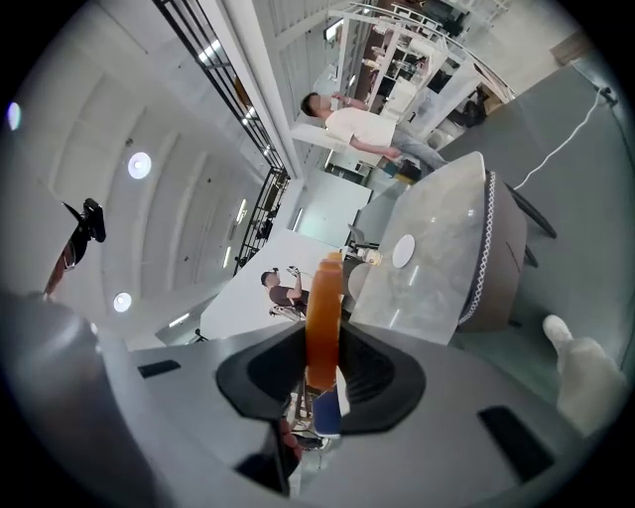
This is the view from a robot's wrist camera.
the surface at (249, 233) depth: 506cm
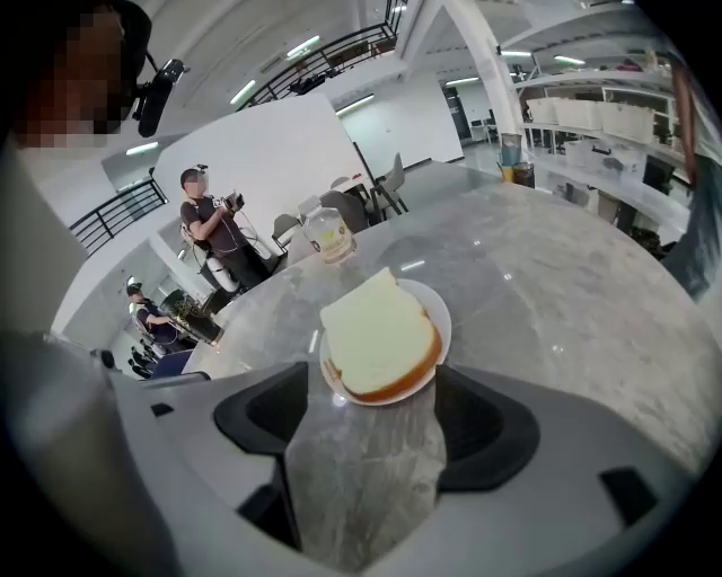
the surface at (367, 143) depth: 380cm
